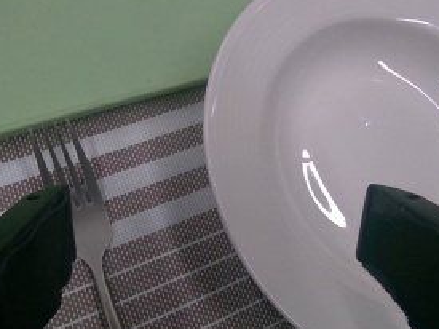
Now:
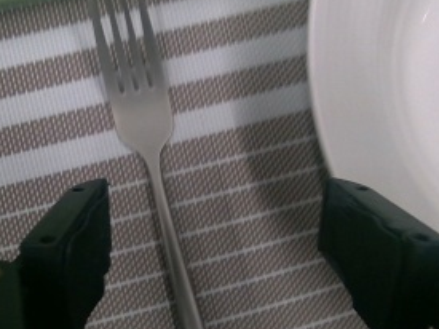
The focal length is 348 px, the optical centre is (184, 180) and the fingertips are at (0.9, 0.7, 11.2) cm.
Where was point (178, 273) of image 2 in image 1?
out of view
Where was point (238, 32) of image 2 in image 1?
[159, 150]
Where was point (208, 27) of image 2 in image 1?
[134, 149]
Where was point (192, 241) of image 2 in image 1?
out of view
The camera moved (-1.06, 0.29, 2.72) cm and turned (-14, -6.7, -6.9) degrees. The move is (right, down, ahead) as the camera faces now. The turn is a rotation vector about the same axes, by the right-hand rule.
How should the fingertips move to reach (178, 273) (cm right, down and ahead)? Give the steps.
In image 1: out of view, so can't triangulate
Depth ≈ 14.0 cm
Right of the camera = (x - centre x) · depth / focal length = (178 - 184) · 14.0 / 348 = -0.2 cm
Down from the camera = (y - centre y) · depth / focal length = (273 - 180) · 14.0 / 348 = 3.7 cm
Offset = (right, down, depth) - fingertips = (-0.2, 3.7, 14.0) - (0.9, 0.7, 11.2) = (-1.1, 3.0, 2.8) cm
Between the fingers? no
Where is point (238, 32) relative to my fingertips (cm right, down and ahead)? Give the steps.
In image 1: (159, 150)
Lens distortion: small
Corrected for the turn = (159, 150) rotated by (14, 6.7, 6.9) degrees = (209, 60)
Shift in x = 209 - 238 = -29 px
Pixels from centre = 209 - 184 = 25 px
Depth = (focal length · move right - pixels from centre · move ahead) / shift = (348 · (-1.06) - 25 · 2.72) / (-29) = (-368.88 - 68) / (-29) = -436.88 / (-29) = 15.1 cm
Right of the camera = (x - centre x) · depth / focal length = (238 - 184) · 15.1 / 348 = 2.3 cm
Down from the camera = (y - centre y) · depth / focal length = (32 - 180) · 15.1 / 348 = -6.4 cm
Offset = (right, down, depth) - fingertips = (2.3, -6.4, 15.1) - (0.9, 0.7, 11.2) = (1.4, -7.1, 3.9) cm
Between the fingers? no
